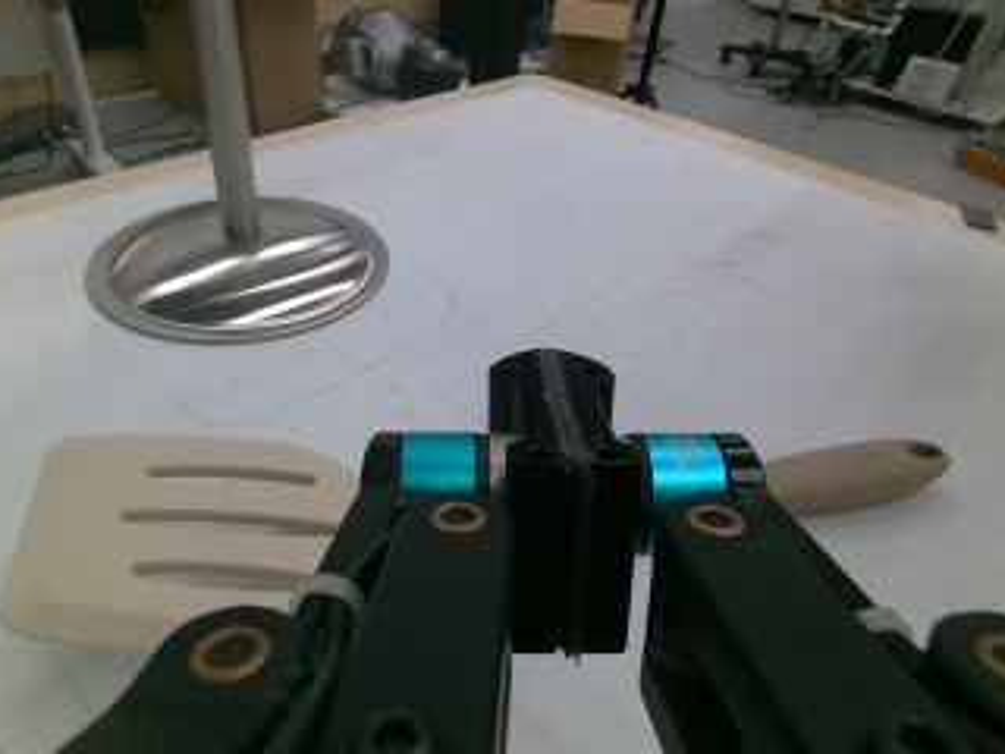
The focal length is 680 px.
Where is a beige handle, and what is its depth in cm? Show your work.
Location: (852, 475)
Endpoints: (853, 443), (864, 505)
Apparent size = √((864 - 853)² + (505 - 443)²) = 63 px
Physical size ≈ 2.3 cm
Depth = focal length × physical size / apparent size = 680 × 2.3 / 63 = 24.8 cm
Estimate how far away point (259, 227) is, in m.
0.349
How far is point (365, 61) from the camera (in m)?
2.409
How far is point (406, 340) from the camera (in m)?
0.313
